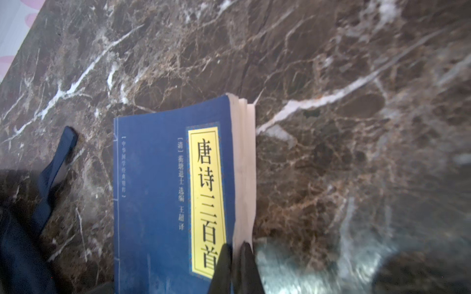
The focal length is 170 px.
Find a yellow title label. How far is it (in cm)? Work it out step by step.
Position in the image: (207, 219)
Edges: (205, 128), (209, 277)
Size in the image = sqrt((209 - 205)**2 + (277 - 128)**2) = 149 px
Physical size ~ 8.9 cm
Distance = focal length * physical size / size in the image = 170 * 8.9 / 149 = 10.2 cm
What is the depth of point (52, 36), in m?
0.21
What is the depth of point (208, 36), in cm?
12.5
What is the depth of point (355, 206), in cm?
9.0
